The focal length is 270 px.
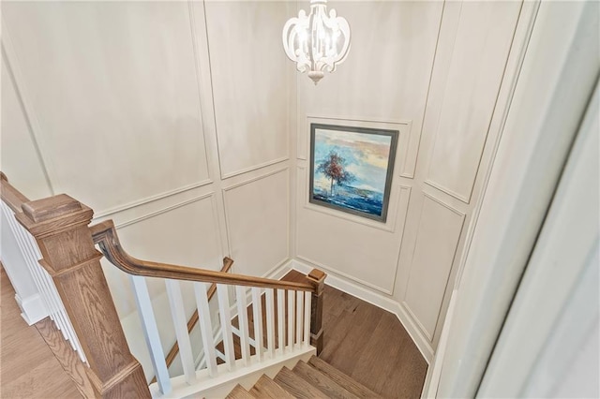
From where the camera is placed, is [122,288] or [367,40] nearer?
[122,288]

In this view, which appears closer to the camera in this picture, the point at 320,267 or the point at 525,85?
the point at 525,85

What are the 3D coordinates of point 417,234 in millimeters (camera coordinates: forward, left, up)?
(2666, -1169, -349)

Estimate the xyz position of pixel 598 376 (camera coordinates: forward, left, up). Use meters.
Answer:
(0.22, -0.25, -0.15)

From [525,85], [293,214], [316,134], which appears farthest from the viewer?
[293,214]

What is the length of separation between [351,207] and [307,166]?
735 millimetres

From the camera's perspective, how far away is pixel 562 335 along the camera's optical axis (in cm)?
24

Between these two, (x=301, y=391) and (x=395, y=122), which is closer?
(x=301, y=391)

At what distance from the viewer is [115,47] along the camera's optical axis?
169cm

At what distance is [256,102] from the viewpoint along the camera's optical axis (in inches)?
109

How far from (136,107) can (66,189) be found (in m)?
0.69

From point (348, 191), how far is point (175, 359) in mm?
2389

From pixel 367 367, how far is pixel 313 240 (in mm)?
1552

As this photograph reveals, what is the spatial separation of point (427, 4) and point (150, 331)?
9.27ft

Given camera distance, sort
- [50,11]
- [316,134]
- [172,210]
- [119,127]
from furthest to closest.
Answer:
[316,134] → [172,210] → [119,127] → [50,11]

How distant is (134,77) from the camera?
182 cm

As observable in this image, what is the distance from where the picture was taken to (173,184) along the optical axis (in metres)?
2.23

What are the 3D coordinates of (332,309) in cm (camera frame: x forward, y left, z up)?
(329, -40, -135)

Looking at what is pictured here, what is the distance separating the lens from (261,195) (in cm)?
316

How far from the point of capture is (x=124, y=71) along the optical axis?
1760 millimetres

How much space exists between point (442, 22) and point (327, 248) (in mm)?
2598

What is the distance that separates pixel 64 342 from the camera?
137cm

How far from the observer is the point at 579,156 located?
0.68 ft
